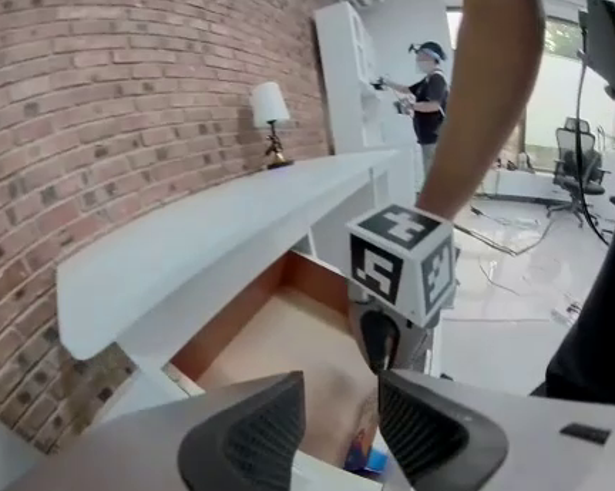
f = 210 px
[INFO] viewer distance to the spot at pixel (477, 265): 120 centimetres
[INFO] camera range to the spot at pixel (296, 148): 133 centimetres
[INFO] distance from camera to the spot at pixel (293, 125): 129 centimetres
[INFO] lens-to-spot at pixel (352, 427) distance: 25 centimetres
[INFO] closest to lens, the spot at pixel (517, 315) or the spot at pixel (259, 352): The spot at pixel (259, 352)
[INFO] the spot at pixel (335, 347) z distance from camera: 35 centimetres
